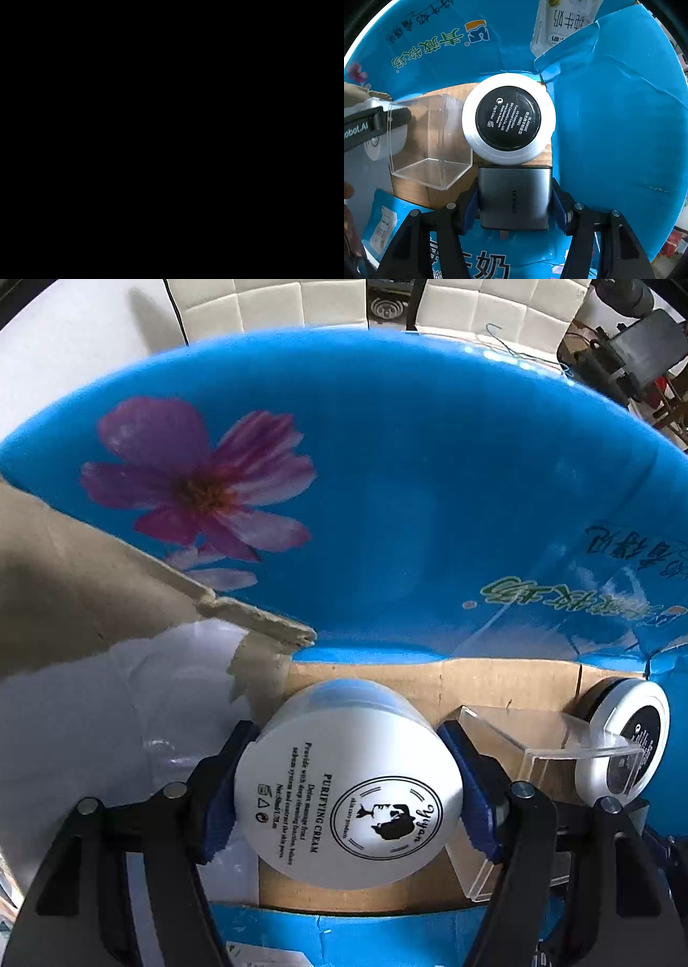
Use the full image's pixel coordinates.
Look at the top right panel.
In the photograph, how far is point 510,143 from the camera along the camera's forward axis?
0.087m

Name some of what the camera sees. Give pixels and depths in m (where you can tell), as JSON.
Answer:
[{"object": "grey metal charger block", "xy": [513, 197], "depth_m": 0.089}, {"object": "clear case", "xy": [430, 140]}, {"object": "white jar", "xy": [381, 146]}, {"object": "white compact", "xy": [509, 120], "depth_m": 0.086}]

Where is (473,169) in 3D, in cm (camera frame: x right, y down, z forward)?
(-4.2, 2.4, 12.6)

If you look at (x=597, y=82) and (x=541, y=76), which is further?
(x=541, y=76)

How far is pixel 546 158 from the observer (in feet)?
0.393

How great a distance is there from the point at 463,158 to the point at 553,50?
123 millimetres

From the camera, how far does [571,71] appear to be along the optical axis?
0.087 metres

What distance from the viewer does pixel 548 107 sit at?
84 millimetres

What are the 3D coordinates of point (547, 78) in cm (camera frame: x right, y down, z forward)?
(2.9, -6.2, 10.6)

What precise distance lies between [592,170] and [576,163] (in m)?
0.017

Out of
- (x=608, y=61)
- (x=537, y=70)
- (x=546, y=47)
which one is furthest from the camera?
(x=537, y=70)

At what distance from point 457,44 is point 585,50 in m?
0.097

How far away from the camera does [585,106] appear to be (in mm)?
85

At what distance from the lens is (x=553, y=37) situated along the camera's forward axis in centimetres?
7.0

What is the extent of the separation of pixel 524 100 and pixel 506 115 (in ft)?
0.052

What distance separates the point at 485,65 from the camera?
10.1 centimetres

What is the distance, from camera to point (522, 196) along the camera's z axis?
0.089m

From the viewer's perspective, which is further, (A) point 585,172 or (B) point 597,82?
(A) point 585,172
